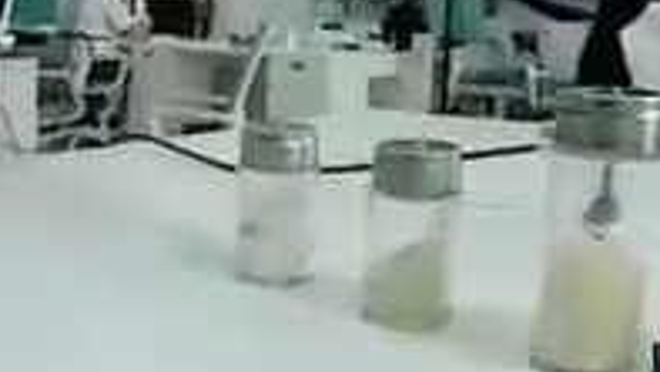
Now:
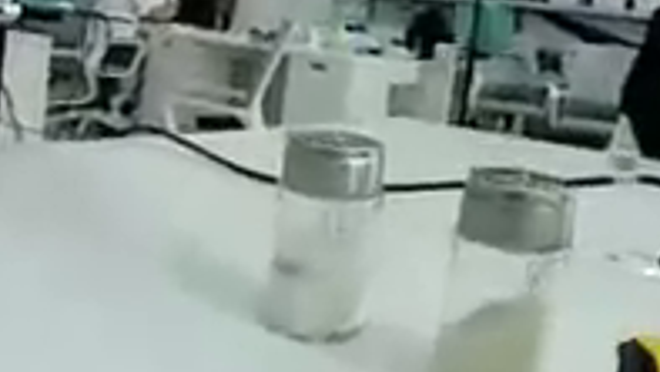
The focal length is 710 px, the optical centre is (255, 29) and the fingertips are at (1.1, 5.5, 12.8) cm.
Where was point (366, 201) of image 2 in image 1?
[307, 175]
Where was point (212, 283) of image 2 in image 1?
[196, 253]
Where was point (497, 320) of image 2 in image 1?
[427, 266]
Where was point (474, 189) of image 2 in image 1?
[381, 156]
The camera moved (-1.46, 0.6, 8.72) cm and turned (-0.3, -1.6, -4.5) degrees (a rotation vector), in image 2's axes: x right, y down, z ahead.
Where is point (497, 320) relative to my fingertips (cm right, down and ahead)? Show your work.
Match in image 1: (427, 266)
Lens distortion: too large to triangulate
Depth ≈ 22.9 cm
Right of the camera ≈ 8.7 cm
Down from the camera ≈ 10.5 cm
From the fingertips = (right, down, depth) - fingertips = (8.7, 10.5, 22.9) - (1.1, 5.5, 12.8) = (7.6, 5.0, 10.1) cm
Between the fingers? no
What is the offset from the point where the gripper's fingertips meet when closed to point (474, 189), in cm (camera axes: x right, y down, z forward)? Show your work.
Match in image 1: (381, 156)
Lens distortion: too large to triangulate
Depth ≈ 24.6 cm
Right of the camera ≈ 8.0 cm
Down from the camera ≈ 5.8 cm
From the fingertips = (right, down, depth) - fingertips = (8.0, 5.8, 24.6) - (1.1, 5.5, 12.8) = (6.9, 0.3, 11.8) cm
Between the fingers? no
